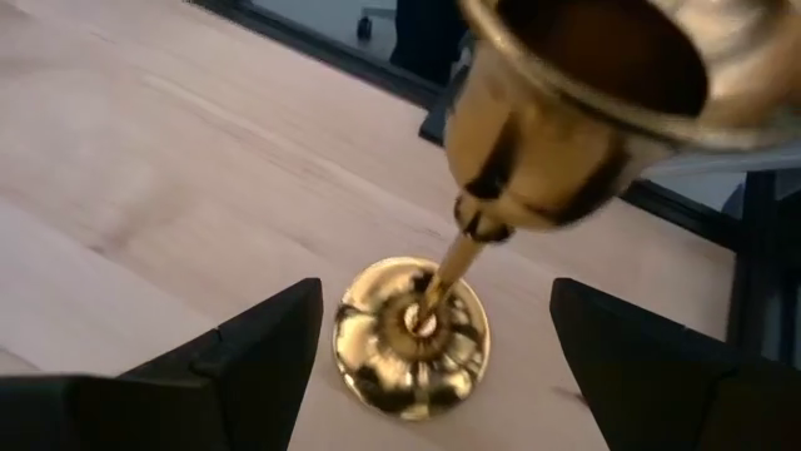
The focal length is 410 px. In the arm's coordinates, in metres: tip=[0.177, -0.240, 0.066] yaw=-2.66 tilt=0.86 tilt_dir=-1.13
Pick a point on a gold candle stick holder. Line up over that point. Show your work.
Gold candle stick holder: pixel (411, 336)
Spot straight below the gripper: (421, 353)
Gap right in the picture ≈ -0.003 m
Gap up in the picture ≈ 0.006 m
Picture right, in the arm's axes = (cos(yaw), sin(yaw)) = (cos(-2.66), sin(-2.66)) = (-0.886, -0.463)
Picture up, in the arm's axes = (-sin(yaw), cos(yaw)) = (0.463, -0.886)
Move = gap right × picture right + gap up × picture up = -0.003 × (-0.886, -0.463) + 0.006 × (0.463, -0.886) = (0.005, -0.004) m
Target = tip + move = (0.177, -0.240) + (0.005, -0.004) = (0.182, -0.244) m
Distance to move = √(0.005² + (-0.004)²) = 0.006 m
Lined up already (within 0.02 m)? 0.006 < 0.02, so yes
